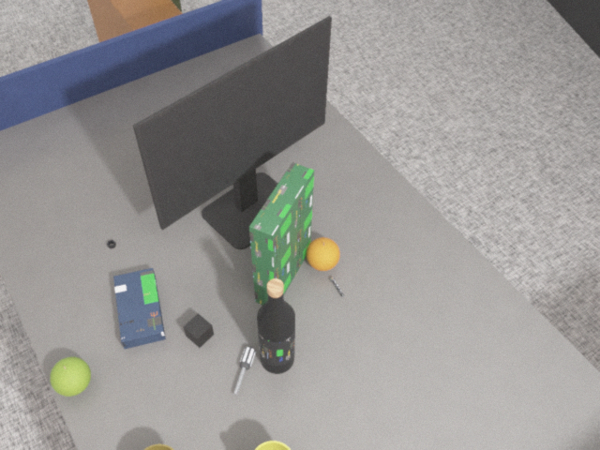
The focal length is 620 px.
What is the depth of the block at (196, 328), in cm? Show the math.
Actual size ≈ 5.6 cm
Endpoints: (189, 321), (207, 339)
Size in the image = √((207 − 189)² + (339 − 321)²) = 25 px
Distance from the camera = focal length × actual size ÷ size in the image = 620 × 5.6 ÷ 25 = 138.9 cm
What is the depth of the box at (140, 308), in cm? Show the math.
Actual size ≈ 9.5 cm
Endpoints: (117, 312), (159, 305)
Size in the image = √((159 − 117)² + (312 − 305)²) = 43 px
Distance from the camera = focal length × actual size ÷ size in the image = 620 × 9.5 ÷ 43 = 137.0 cm
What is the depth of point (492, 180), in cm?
263.2
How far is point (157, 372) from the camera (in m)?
1.342
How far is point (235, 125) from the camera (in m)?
1.345
